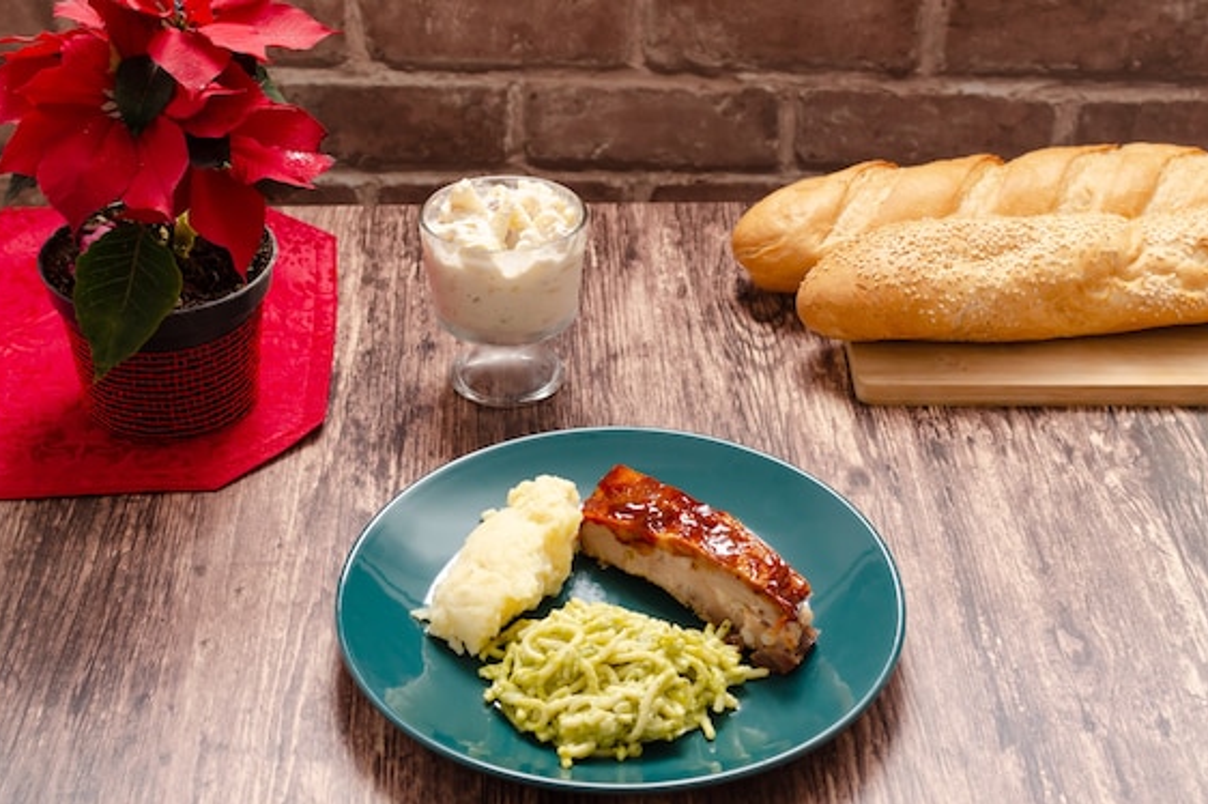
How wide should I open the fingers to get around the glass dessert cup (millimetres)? 81
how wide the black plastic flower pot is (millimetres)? 128
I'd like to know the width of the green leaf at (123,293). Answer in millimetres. 50
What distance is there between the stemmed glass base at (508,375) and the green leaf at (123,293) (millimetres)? 245
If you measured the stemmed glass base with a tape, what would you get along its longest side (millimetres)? 64
